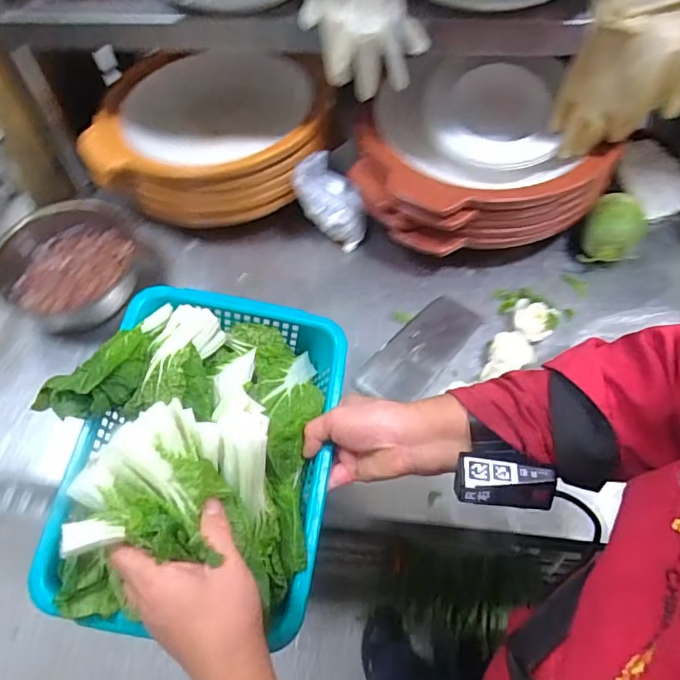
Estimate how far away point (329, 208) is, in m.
0.787
